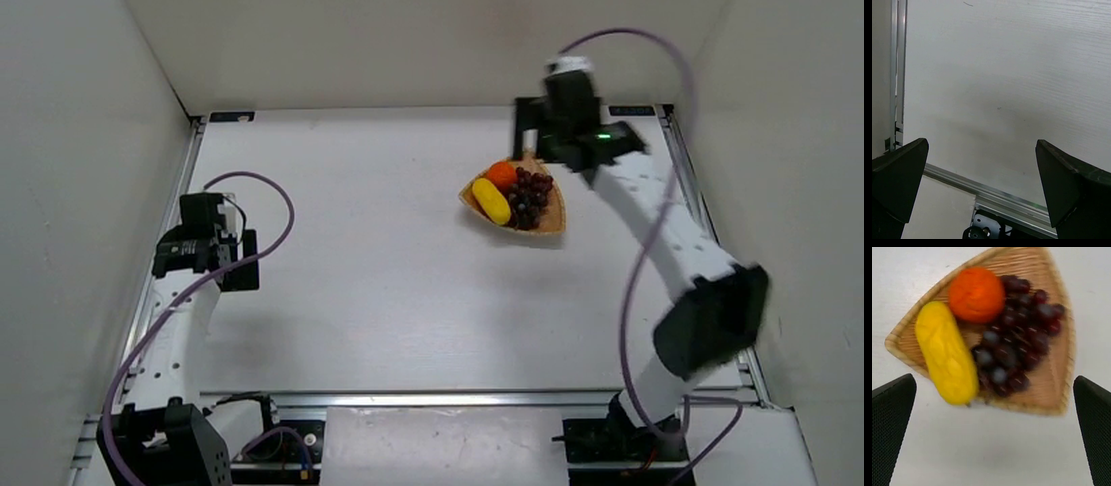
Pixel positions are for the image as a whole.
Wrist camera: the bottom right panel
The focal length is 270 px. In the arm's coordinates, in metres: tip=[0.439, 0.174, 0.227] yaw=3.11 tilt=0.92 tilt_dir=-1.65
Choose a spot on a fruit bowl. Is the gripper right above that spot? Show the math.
Fruit bowl: pixel (1022, 255)
Going straight down, the gripper lands at: (990, 369)
Offset right in the picture ~ 0.039 m
Offset up in the picture ~ 0.147 m
Picture right, in the arm's axes = (cos(yaw), sin(yaw)) = (cos(3.11), sin(3.11)) = (-1.000, 0.032)
Picture up, in the arm's axes = (-sin(yaw), cos(yaw)) = (-0.032, -1.000)
Move = offset right * picture right + offset up * picture up = 0.039 * (-1.000, 0.032) + 0.147 * (-0.032, -1.000) = (-0.044, -0.146) m
Goal = tip + move = (0.439, 0.174) + (-0.044, -0.146) = (0.395, 0.028) m
Length of the move = sqrt((-0.044)**2 + (-0.146)**2) = 0.152 m
Lined up (within 0.02 m)? 0.152 >= 0.02, so no
